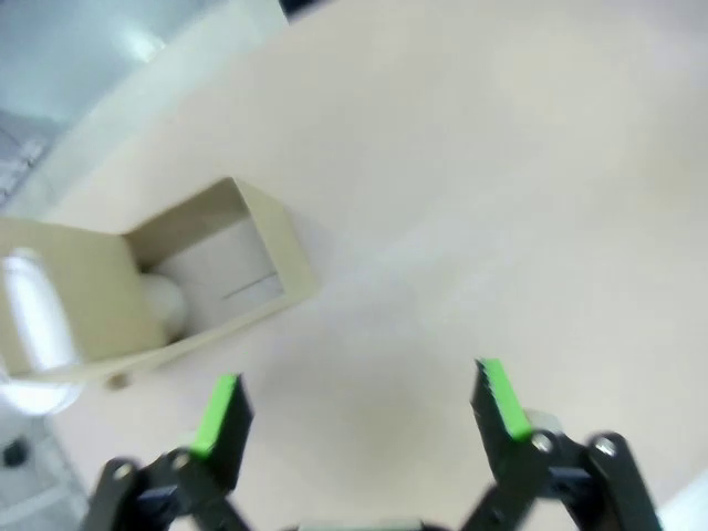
[INFO] the point at <688, 218> camera range: 28.0cm.
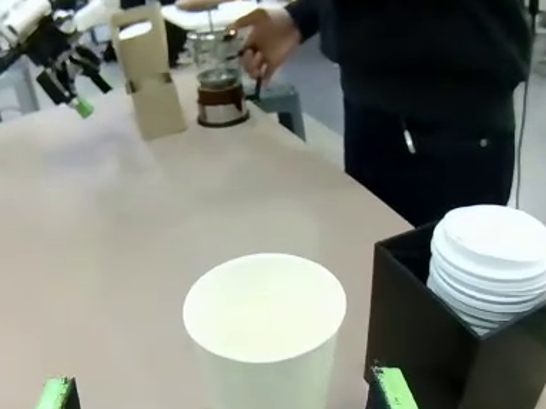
[INFO] the point at <464, 288> camera range: 31.4cm.
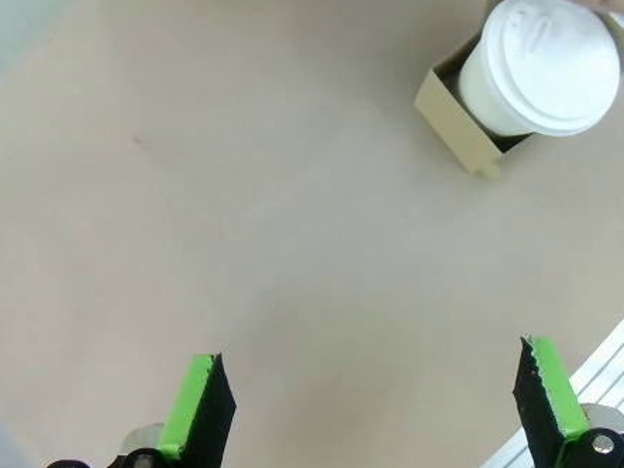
[INFO] the point at <130, 131> camera range: 44.9cm.
